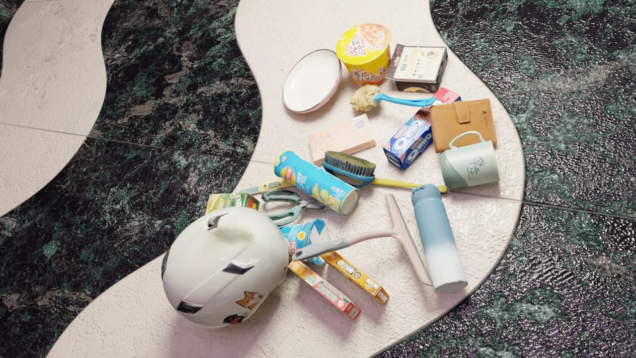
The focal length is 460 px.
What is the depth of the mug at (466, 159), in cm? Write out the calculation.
Opposite edges: (440, 163), (495, 154)
True size parallel to the image plane ≈ 11.5 cm
Apparent size = √((495 − 440)² + (163 − 154)²) = 56 px
Distance from the camera = focal length × true size / apparent size = 460 × 11.5 / 56 = 94.5 cm
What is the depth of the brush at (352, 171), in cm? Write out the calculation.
Opposite edges: (323, 161), (374, 178)
True size parallel to the image plane ≈ 12.6 cm
Apparent size = √((374 − 323)² + (178 − 161)²) = 54 px
Distance from the camera = focal length × true size / apparent size = 460 × 12.6 / 54 = 107.3 cm
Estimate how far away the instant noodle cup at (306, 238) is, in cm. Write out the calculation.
Opposite edges: (282, 233), (329, 233)
True size parallel to the image plane ≈ 10.4 cm
Apparent size = 329 − 282 = 47 px
Distance from the camera = focal length × true size / apparent size = 460 × 10.4 / 47 = 101.8 cm
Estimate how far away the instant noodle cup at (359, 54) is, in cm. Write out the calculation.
Opposite edges: (362, 23), (362, 86)
True size parallel to the image plane ≈ 15.9 cm
Apparent size = 86 − 23 = 63 px
Distance from the camera = focal length × true size / apparent size = 460 × 15.9 / 63 = 116.1 cm
